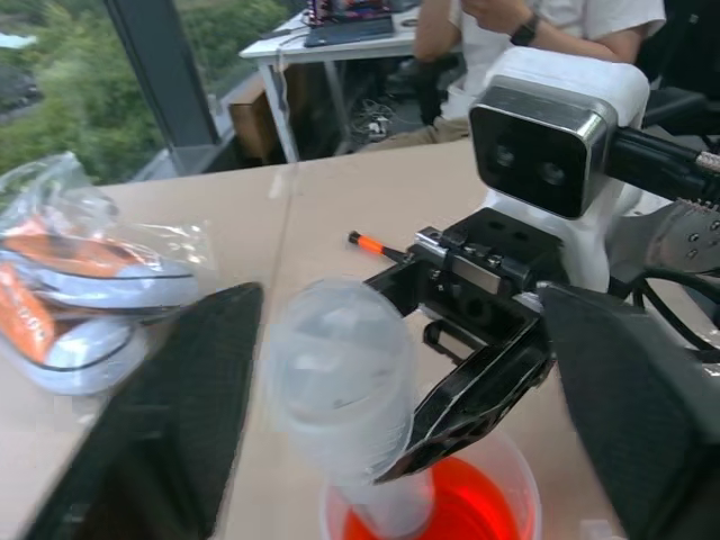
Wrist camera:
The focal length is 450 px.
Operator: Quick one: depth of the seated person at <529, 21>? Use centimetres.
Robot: Looks like 92.3 cm.
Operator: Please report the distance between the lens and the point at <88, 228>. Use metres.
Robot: Maybe 0.416 m.
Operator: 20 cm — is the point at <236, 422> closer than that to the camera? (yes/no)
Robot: yes
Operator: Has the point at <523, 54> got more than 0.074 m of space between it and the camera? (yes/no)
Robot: yes
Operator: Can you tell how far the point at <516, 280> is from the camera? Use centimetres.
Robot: The point at <516, 280> sits about 14.3 cm away.
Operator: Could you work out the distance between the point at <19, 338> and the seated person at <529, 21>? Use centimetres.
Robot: Roughly 102.5 cm in a straight line.
